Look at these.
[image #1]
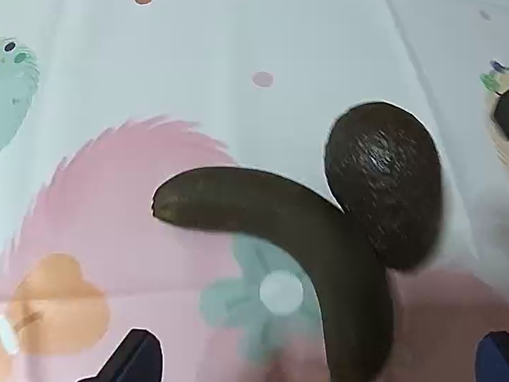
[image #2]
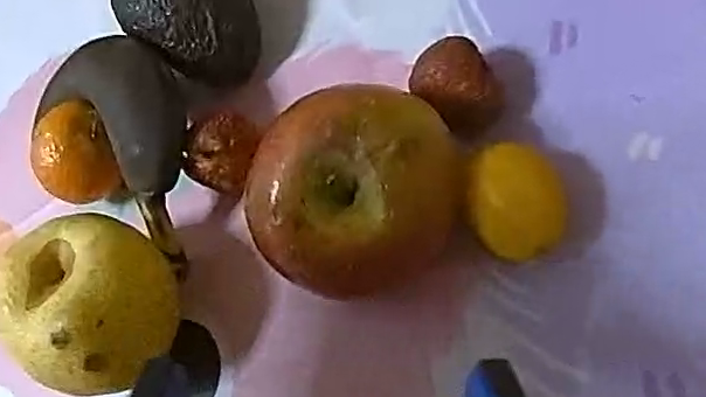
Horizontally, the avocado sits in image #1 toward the right.
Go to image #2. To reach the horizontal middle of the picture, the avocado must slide right.
